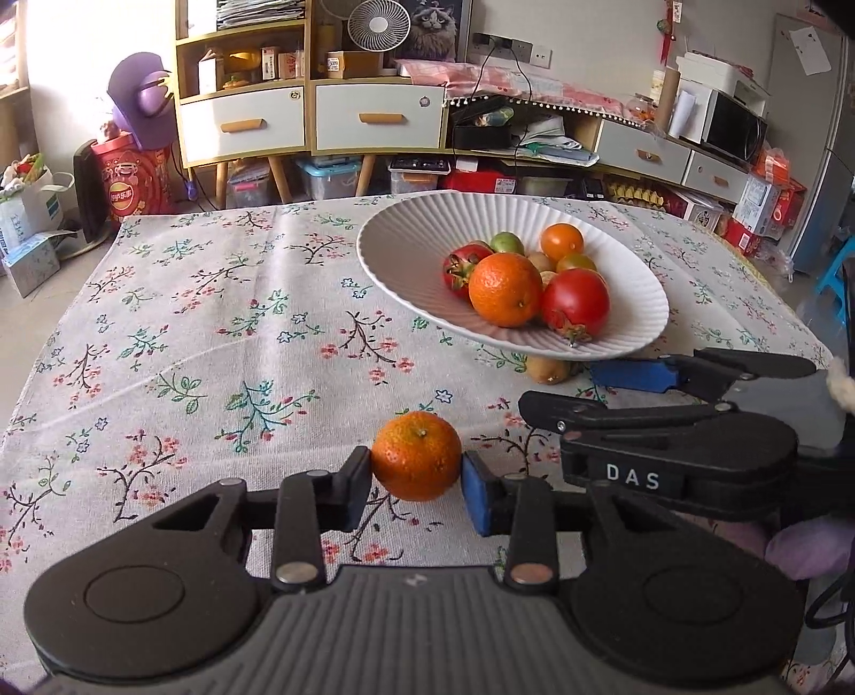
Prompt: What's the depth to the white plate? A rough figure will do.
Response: Around 10 inches.

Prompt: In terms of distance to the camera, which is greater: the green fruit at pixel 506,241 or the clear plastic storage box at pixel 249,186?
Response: The clear plastic storage box.

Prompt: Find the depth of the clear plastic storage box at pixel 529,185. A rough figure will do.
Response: Around 48 inches.

